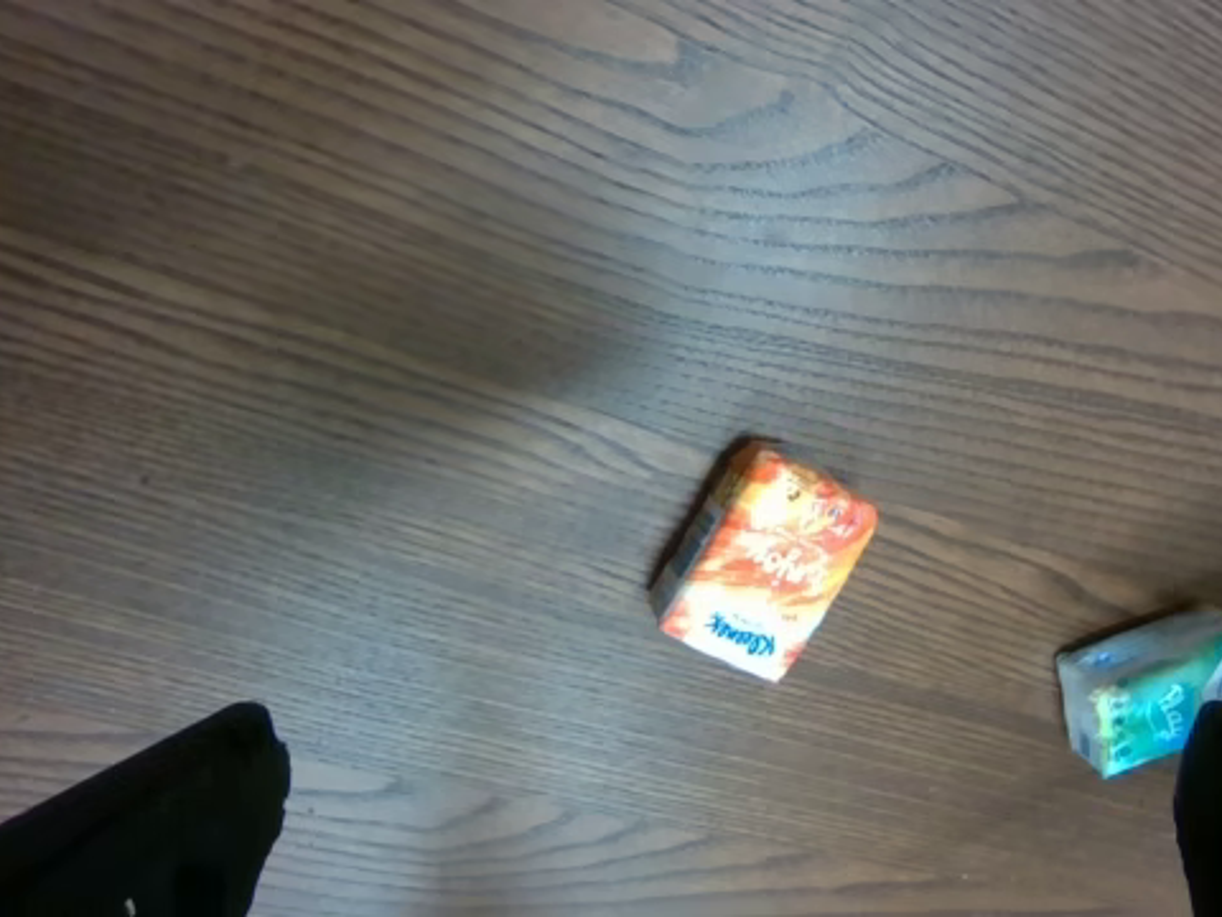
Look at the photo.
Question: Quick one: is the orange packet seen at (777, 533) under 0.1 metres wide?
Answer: Yes

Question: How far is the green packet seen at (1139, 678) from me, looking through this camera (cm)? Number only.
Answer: 33.3

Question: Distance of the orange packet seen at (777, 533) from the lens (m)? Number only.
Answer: 0.284

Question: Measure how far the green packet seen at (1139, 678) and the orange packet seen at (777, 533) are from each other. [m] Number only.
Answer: 0.172

